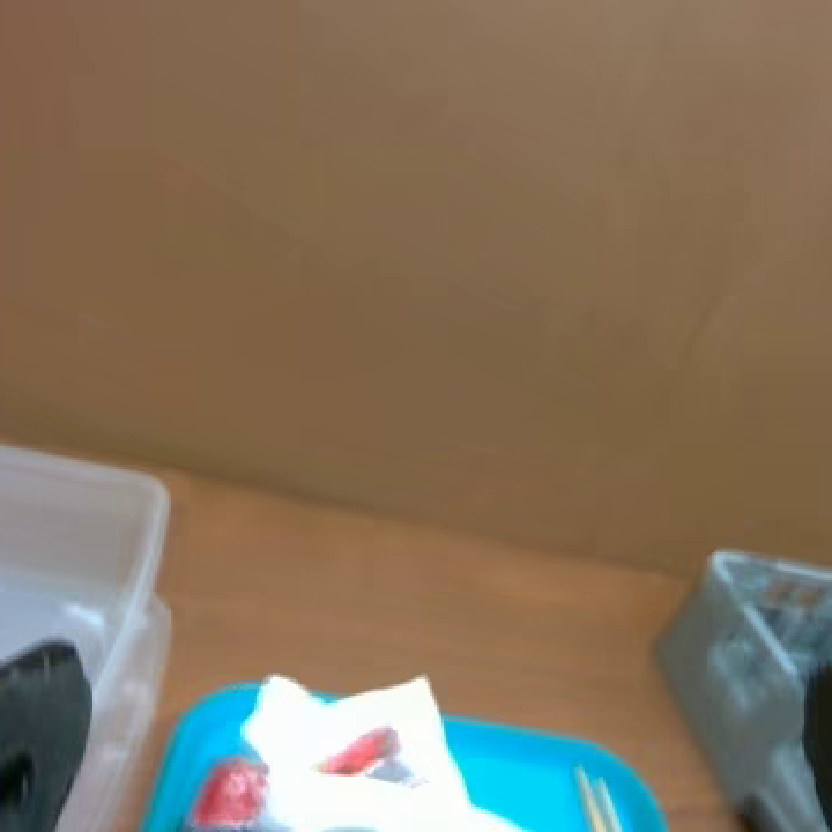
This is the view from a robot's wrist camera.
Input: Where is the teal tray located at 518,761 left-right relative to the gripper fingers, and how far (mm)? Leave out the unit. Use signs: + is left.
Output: -45
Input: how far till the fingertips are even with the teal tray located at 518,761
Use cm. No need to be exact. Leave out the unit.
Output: 27
